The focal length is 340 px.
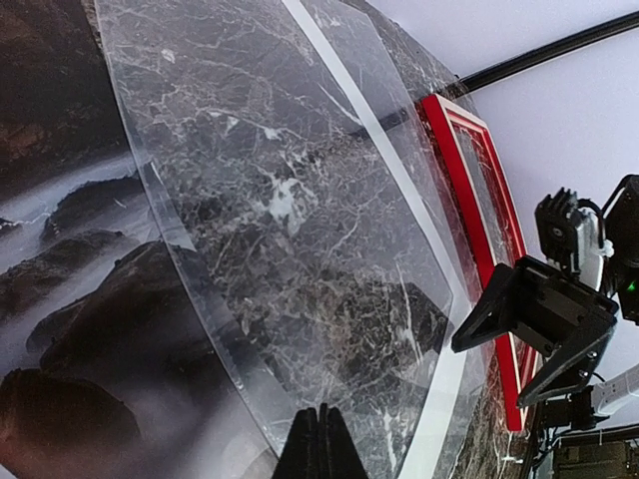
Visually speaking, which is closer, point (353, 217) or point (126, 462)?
point (126, 462)

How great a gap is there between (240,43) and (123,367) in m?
0.16

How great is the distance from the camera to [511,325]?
0.853ft

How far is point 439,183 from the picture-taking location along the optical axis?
12.65 inches

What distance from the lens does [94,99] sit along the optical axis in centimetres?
9.3

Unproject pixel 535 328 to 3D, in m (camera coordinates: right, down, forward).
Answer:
(0.187, 0.073, 0.238)

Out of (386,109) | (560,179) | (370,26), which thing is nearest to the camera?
(386,109)

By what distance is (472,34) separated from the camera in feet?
1.69

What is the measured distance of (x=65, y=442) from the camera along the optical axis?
0.207 feet

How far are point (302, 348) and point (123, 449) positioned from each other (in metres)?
0.08

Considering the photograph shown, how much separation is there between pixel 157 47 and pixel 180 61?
0.01 meters

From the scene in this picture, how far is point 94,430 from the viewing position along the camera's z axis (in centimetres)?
7.0

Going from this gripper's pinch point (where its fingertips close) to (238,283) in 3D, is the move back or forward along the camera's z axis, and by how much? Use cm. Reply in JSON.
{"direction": "forward", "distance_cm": 3.3}

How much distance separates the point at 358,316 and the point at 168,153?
0.12 meters

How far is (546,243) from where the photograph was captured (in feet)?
0.67

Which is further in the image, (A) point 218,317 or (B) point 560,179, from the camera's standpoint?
(B) point 560,179

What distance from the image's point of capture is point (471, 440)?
10.06 inches

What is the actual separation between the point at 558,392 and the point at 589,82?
782 mm

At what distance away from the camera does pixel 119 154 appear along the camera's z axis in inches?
3.82

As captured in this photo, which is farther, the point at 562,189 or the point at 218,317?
the point at 562,189

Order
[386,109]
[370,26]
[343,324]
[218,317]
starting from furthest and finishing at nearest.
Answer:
[370,26] > [386,109] > [343,324] > [218,317]

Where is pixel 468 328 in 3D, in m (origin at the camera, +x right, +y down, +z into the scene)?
(0.117, 0.065, 0.230)

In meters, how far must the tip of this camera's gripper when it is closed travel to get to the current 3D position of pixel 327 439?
0.02

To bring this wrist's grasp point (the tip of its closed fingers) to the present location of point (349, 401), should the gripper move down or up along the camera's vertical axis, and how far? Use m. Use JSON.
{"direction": "down", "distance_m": 0.023}

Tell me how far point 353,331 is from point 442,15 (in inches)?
20.72

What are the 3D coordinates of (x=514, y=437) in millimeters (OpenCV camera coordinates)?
(292, 282, 376)

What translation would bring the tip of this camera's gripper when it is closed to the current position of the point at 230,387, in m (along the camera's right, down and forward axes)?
(-0.030, -0.004, 0.016)
